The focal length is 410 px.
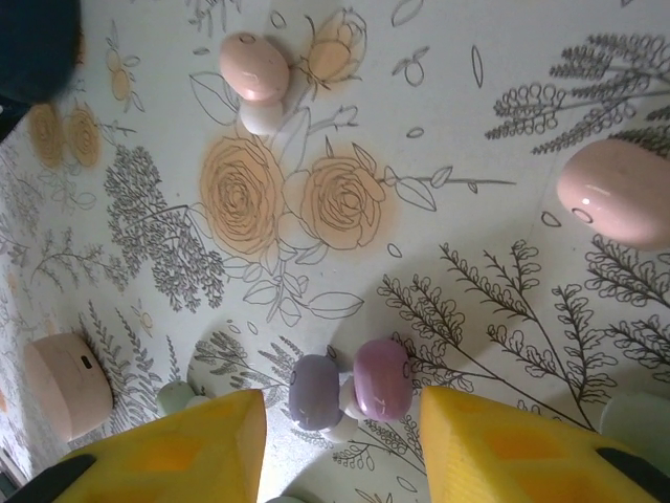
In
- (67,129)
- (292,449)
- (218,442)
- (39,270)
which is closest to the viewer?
(218,442)

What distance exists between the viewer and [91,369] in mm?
222

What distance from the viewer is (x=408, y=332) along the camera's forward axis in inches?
4.33

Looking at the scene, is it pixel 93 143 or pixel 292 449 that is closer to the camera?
pixel 292 449

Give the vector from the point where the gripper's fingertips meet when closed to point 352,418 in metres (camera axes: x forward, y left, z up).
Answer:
(0.031, -0.003, -0.015)

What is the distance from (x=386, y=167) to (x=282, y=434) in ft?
0.34

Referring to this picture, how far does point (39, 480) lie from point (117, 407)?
0.20 metres

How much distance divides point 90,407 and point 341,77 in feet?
0.70

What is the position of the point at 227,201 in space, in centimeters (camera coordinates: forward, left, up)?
(14.1, 3.8, 1.7)

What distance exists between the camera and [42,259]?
0.25 metres

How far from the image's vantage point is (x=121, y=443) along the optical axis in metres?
0.07

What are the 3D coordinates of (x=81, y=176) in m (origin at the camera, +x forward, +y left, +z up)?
(0.198, 0.126, 0.037)

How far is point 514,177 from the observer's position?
87 millimetres

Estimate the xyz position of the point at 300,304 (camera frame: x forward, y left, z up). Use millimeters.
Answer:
(131, 12, -17)

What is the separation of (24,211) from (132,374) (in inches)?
5.12

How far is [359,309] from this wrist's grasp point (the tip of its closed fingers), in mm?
31

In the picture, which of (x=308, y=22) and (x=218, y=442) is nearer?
(x=218, y=442)

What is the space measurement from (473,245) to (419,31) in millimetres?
50

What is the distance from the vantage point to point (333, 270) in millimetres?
120

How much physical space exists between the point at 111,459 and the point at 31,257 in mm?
254

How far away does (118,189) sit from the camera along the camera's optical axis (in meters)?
0.18

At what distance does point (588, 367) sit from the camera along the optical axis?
3.39 inches

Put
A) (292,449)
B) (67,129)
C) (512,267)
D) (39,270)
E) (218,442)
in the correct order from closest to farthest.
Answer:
(218,442) → (512,267) → (292,449) → (67,129) → (39,270)

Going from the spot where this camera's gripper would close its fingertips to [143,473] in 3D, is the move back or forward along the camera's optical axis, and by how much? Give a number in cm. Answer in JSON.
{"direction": "back", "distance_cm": 3.3}

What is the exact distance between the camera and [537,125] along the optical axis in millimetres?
83

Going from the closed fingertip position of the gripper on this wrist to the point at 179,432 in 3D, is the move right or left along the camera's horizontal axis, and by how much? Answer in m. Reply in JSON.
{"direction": "left", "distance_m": 0.029}

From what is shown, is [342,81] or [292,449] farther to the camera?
[292,449]
